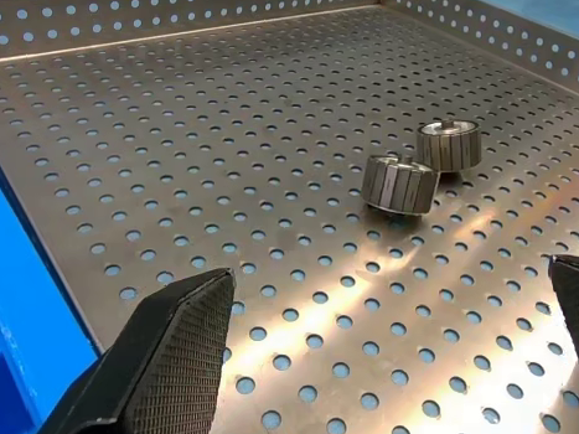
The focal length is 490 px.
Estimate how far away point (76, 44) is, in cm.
35.0
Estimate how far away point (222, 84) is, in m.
0.339
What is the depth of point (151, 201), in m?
0.237
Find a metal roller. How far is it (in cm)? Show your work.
Pixel: (398, 185)
Edges: (363, 177), (434, 190)
Size in the image = √((434 − 363)² + (190 − 177)²) = 72 px
Actual size ≈ 3.5 cm
Depth = focal length × actual size / size in the image = 490 × 3.5 / 72 = 23.8 cm
